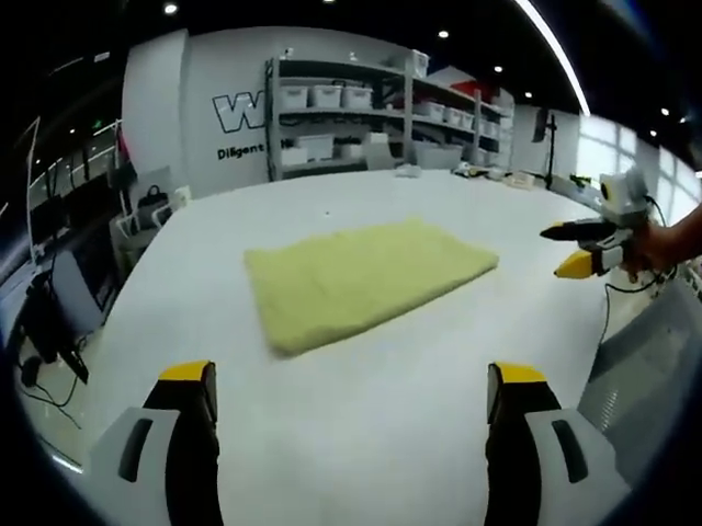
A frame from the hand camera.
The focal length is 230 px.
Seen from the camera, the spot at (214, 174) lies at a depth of 208 cm.
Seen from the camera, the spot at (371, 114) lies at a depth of 211 cm.
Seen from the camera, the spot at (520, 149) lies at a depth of 382 cm.
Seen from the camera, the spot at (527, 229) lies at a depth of 50 cm.
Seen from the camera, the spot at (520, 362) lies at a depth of 18 cm.
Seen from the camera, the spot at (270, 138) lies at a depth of 219 cm.
